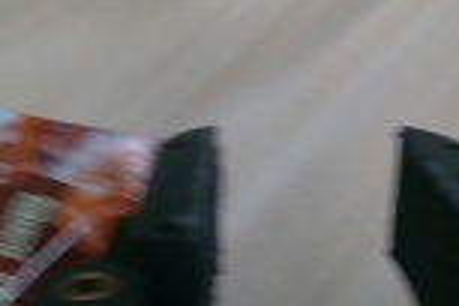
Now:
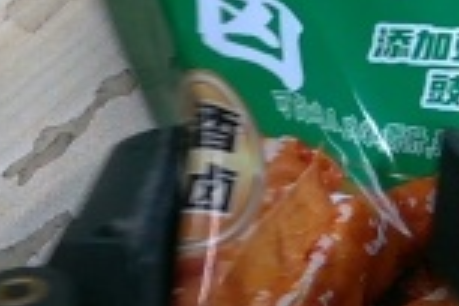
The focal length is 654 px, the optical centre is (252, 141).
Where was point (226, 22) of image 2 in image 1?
out of view
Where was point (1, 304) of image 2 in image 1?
on the gripper
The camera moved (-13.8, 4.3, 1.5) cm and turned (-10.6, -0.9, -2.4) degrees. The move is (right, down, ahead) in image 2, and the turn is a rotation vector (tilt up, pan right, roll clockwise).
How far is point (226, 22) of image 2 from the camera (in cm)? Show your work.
In image 1: out of view, so can't triangulate
Estimated depth ≈ 9.7 cm
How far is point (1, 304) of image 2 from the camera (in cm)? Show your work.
In image 1: it moves with the camera, so can't triangulate
Estimated depth ≈ 6.6 cm
